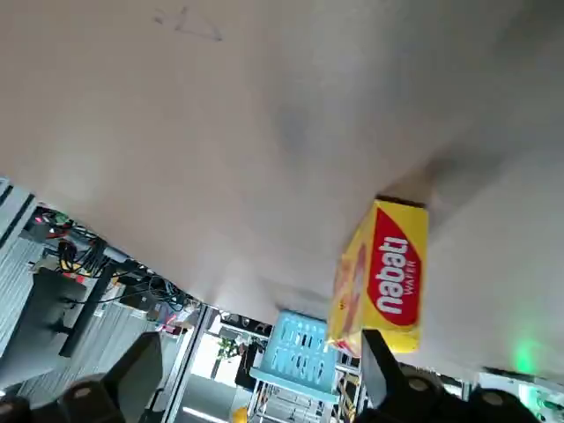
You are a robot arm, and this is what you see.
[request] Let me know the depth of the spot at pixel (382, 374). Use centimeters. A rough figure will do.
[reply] 11cm
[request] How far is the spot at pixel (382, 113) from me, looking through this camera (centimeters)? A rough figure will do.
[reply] 16cm
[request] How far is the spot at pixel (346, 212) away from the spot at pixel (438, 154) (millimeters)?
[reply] 103mm
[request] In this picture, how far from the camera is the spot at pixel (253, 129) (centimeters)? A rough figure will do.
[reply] 20cm
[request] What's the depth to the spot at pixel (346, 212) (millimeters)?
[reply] 271mm
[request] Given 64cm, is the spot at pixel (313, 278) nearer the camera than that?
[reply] yes
